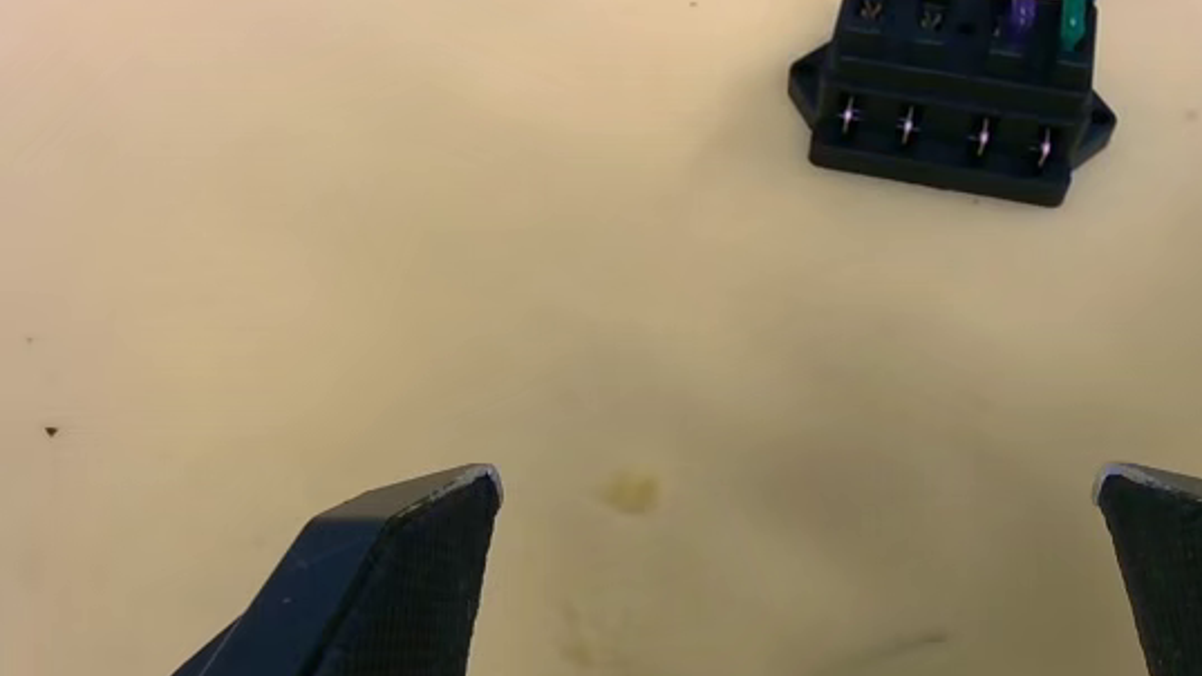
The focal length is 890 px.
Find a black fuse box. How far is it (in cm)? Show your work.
Position in the image: (947, 86)
Endpoints: (800, 58), (1097, 97)
Size in pixels = √((1097 − 800)² + (97 − 58)²) = 300 px
Actual size ≈ 7.2 cm
Distance = focal length × actual size ÷ size in pixels = 890 × 7.2 ÷ 300 = 21.4 cm
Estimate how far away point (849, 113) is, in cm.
20.5
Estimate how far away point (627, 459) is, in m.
0.174
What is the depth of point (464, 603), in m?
0.092
